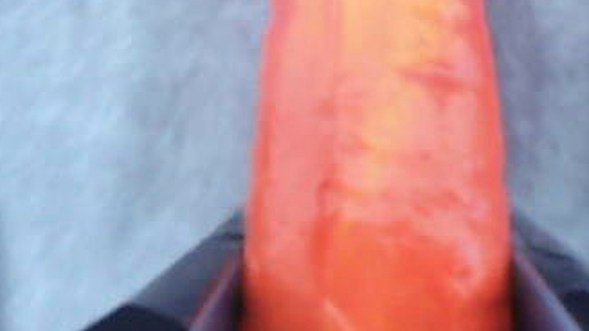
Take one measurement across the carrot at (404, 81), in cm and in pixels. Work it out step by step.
Physical size ≈ 3.1 cm
Opposite edges: (261, 72), (497, 88)
Apparent size = √((497 − 261)² + (88 − 72)²) = 237 px
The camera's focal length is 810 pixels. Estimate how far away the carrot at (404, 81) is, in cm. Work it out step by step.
Distance = focal length × physical size ÷ apparent size = 810 × 3.1 ÷ 237 = 10.6 cm
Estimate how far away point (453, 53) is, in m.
0.103
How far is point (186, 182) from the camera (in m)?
0.148
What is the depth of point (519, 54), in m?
0.143
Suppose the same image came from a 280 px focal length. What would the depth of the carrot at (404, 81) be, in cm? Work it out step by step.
Distance = focal length × physical size ÷ apparent size = 280 × 3.1 ÷ 237 = 3.7 cm
